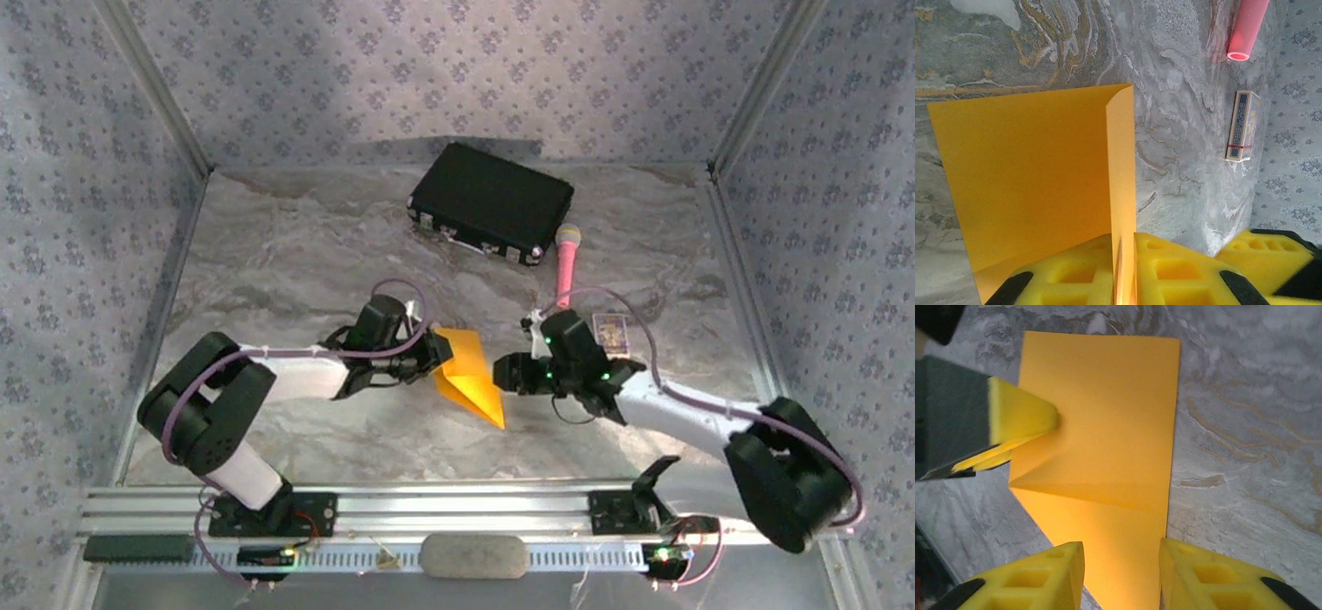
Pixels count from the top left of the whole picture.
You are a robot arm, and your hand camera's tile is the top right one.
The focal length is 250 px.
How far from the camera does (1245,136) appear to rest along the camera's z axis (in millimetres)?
310

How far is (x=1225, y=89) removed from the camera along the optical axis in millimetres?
278

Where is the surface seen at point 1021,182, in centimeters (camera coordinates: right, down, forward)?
(-3.7, 1.1, 9.1)

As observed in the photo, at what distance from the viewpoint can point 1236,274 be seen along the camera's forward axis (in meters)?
0.062

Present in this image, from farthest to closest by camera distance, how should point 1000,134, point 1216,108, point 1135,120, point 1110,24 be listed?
point 1216,108, point 1135,120, point 1110,24, point 1000,134

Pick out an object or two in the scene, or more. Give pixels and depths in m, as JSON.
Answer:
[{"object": "paper", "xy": [1029, 184], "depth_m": 0.092}]

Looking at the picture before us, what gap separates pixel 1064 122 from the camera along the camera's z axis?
0.095 metres

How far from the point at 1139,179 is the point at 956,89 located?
0.117 m

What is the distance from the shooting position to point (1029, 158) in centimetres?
9.0

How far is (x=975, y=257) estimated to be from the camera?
89 millimetres

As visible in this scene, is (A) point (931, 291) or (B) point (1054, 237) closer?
(A) point (931, 291)

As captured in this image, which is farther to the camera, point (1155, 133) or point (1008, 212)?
point (1155, 133)

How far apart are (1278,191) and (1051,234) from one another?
65.0cm

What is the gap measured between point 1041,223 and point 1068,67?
66mm

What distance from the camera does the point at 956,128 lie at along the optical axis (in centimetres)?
7.6

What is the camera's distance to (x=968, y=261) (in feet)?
0.289

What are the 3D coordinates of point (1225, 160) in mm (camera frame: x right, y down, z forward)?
(135, 10, 325)

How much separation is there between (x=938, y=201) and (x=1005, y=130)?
0.100ft
